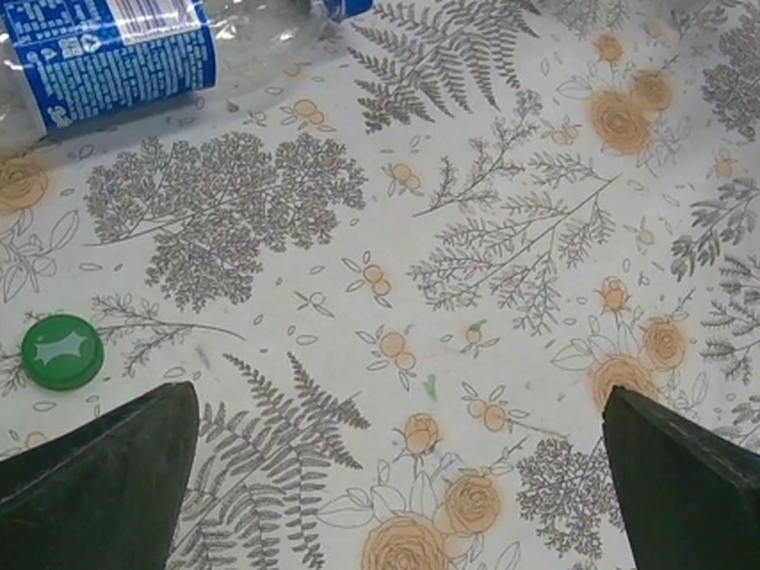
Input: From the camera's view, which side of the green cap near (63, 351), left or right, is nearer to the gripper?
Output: right
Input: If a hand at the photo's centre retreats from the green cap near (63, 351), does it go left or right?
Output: right
